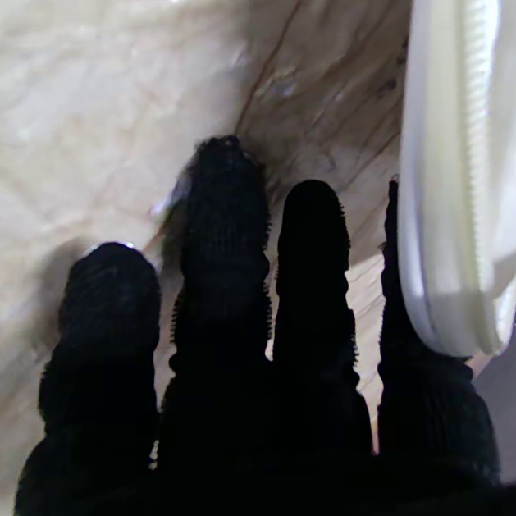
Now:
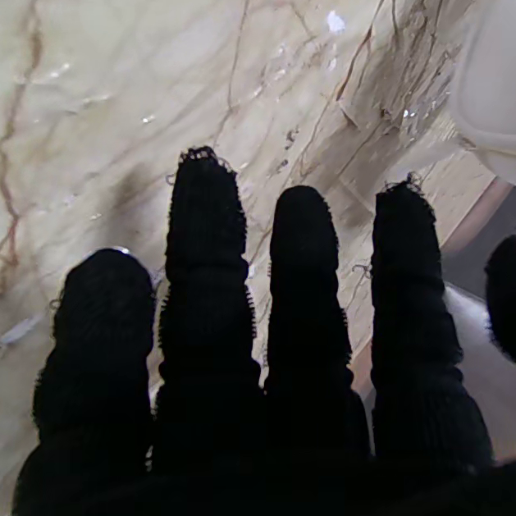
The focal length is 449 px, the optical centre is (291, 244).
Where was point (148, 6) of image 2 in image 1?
out of view
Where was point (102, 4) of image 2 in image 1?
out of view
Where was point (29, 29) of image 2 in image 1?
out of view
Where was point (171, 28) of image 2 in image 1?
out of view
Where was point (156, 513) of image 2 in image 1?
on the gripper
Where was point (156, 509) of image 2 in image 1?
on the gripper
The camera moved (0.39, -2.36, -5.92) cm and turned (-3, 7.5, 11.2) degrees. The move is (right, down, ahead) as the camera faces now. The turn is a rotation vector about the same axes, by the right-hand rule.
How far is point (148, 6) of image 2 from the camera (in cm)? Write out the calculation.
Match in image 1: out of view, so can't triangulate
Depth by eye ≈ 10.9 cm
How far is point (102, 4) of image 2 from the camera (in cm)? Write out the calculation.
Match in image 1: out of view, so can't triangulate
Depth by eye ≈ 10.1 cm
